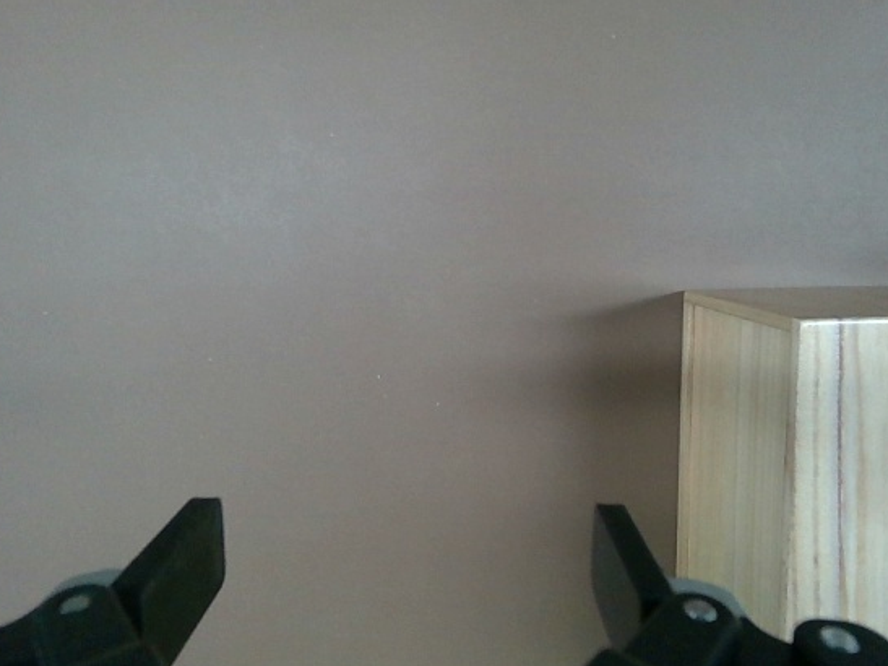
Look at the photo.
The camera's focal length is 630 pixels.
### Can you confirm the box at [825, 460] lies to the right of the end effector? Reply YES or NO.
YES.

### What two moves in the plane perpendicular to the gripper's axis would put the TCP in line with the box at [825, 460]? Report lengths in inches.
right by 10.6, then down by 2.7

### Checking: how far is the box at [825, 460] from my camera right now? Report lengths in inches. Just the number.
16.9

